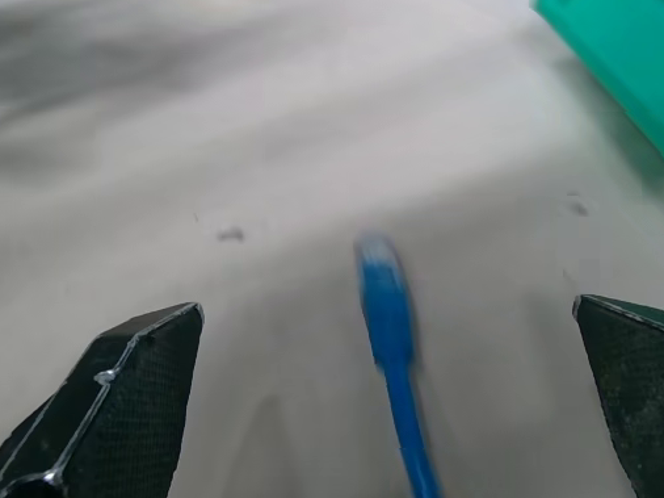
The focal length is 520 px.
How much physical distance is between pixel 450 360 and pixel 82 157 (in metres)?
0.15

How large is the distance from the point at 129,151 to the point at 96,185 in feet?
0.07

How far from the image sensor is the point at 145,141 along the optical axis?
196 millimetres

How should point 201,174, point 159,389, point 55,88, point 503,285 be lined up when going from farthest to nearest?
point 55,88 → point 201,174 → point 503,285 → point 159,389

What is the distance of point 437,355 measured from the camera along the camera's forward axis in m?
0.12

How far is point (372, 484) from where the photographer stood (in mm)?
102

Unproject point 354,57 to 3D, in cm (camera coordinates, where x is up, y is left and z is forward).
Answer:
(8.6, -1.0, 23.2)

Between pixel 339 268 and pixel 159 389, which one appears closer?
pixel 159 389

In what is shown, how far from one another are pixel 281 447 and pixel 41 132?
6.63 inches

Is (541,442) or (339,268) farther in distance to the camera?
(339,268)

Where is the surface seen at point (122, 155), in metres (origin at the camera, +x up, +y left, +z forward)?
(0.034, 0.076, 0.190)

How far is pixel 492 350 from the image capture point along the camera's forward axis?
121mm

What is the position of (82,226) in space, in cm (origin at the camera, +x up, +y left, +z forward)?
(0.7, 7.9, 16.4)

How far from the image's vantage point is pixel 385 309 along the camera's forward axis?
0.416 feet

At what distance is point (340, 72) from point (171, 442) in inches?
7.11

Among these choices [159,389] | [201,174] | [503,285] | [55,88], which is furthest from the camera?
[55,88]

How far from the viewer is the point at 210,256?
15.1 cm

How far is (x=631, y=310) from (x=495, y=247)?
0.203 ft

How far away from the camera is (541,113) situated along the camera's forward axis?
0.634ft

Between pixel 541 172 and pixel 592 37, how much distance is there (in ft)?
0.18

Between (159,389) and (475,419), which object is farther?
(475,419)

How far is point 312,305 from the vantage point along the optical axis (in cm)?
13.5

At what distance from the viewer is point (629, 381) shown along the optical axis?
8.1 cm
